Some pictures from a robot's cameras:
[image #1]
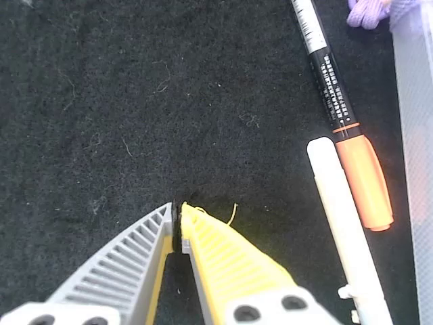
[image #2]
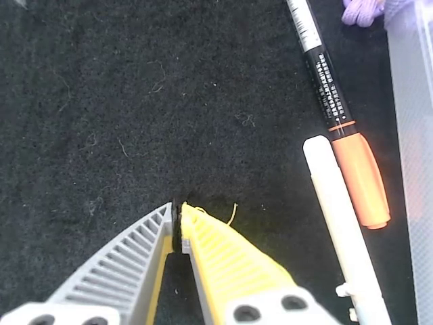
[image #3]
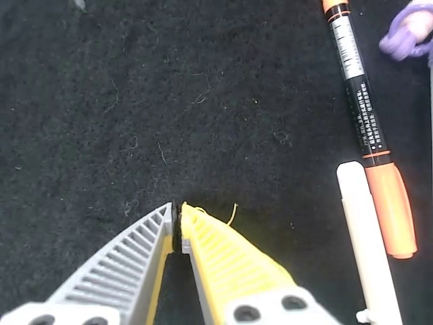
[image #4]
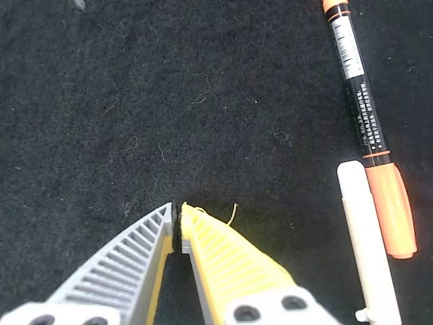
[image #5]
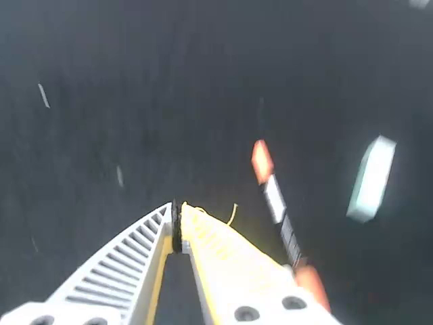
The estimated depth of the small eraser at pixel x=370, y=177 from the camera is 26.4 centimetres.
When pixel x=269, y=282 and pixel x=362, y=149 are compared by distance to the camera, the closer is pixel x=269, y=282.
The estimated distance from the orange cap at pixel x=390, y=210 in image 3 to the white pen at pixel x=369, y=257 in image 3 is 2.3 centimetres.
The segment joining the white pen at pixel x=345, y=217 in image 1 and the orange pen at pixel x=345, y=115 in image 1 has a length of 4.5 centimetres.
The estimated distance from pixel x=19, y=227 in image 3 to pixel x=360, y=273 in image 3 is 15.4 centimetres.
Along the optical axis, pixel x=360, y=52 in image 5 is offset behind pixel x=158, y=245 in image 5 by 23.7 centimetres.
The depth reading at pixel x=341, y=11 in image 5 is 36.0 centimetres.
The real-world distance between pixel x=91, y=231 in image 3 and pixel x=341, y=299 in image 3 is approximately 11.7 centimetres.
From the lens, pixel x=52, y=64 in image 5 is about 26.5 centimetres away.
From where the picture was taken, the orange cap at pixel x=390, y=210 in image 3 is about 13.8 centimetres away.
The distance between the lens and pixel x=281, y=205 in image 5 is 24.7 centimetres.
